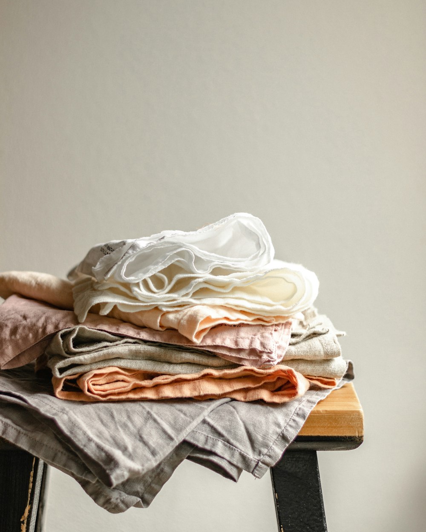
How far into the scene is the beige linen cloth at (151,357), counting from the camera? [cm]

67.2 cm

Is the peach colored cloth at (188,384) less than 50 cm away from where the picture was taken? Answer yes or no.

no

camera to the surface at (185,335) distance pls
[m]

0.654 m

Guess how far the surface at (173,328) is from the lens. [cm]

67.6 cm

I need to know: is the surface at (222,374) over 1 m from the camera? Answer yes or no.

no

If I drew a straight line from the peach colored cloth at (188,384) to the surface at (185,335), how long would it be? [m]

0.046 m

